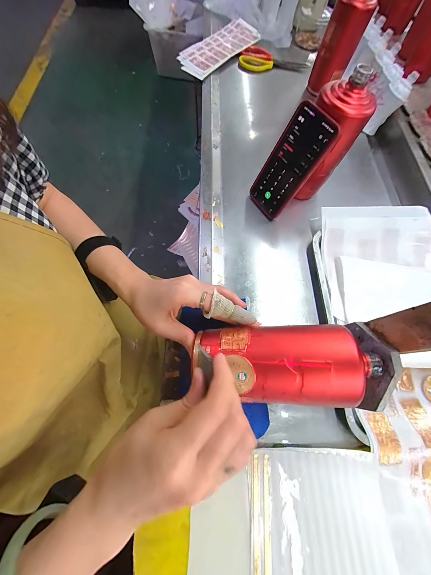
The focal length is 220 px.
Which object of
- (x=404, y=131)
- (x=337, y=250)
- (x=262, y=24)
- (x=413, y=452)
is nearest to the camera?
(x=413, y=452)

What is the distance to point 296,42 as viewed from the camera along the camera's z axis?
74.9 cm

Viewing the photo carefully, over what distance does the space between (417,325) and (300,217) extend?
0.295 metres

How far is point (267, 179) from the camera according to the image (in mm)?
417

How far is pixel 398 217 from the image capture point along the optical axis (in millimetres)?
417

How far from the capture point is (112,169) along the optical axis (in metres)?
1.449

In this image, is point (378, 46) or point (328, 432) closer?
point (328, 432)

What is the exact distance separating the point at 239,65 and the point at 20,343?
0.871 metres

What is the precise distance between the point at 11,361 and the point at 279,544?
1.143ft

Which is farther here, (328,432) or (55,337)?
(328,432)

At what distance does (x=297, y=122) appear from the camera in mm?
348

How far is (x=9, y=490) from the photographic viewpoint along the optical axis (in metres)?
0.261

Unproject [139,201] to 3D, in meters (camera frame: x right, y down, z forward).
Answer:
(-0.471, -0.528, 1.383)

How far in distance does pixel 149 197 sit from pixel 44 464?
1.353m

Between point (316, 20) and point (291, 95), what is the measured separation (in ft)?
0.848

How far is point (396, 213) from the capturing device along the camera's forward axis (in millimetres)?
417

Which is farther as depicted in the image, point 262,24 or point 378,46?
point 262,24

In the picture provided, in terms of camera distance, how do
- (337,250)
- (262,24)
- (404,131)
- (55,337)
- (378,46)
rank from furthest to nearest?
(262,24)
(378,46)
(404,131)
(337,250)
(55,337)

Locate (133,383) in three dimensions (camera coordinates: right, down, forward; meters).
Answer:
(-0.119, 0.140, 0.326)

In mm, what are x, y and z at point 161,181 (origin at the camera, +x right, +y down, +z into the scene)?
(-335, -653, 1386)

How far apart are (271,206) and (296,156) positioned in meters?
0.091

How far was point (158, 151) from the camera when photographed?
1.444 metres

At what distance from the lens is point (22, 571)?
6.04 inches
